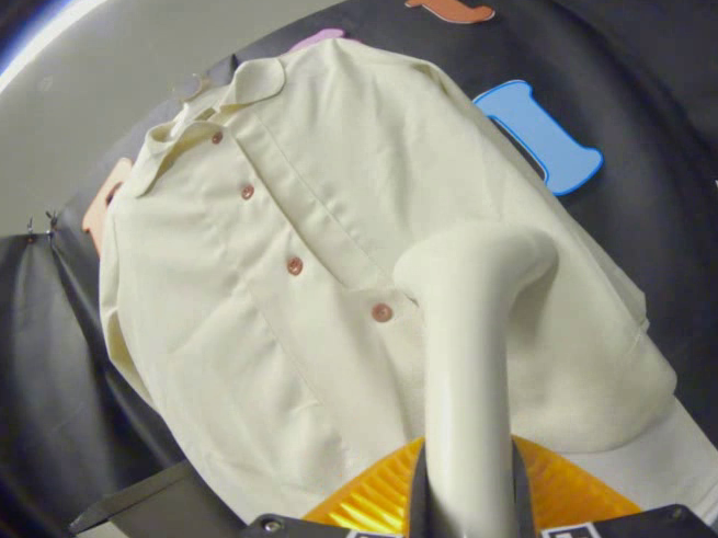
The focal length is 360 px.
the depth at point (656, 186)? Approximately 0.498 m.
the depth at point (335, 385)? Approximately 0.242 m.
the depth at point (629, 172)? Approximately 0.524 m.
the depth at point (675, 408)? Approximately 0.161 m.
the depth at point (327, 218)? Approximately 0.289 m.
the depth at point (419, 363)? Approximately 0.229 m.
